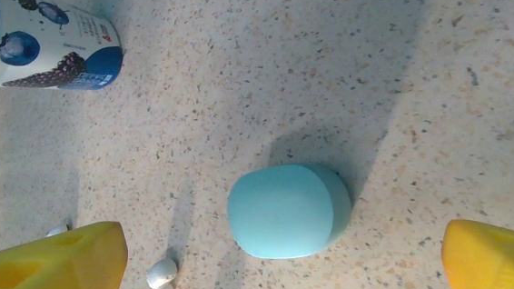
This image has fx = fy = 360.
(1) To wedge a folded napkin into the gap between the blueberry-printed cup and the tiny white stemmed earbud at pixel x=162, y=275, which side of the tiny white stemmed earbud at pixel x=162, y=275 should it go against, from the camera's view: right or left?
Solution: left
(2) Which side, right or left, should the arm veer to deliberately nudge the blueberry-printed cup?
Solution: left
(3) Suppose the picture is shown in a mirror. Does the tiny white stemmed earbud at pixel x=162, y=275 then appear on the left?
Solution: no
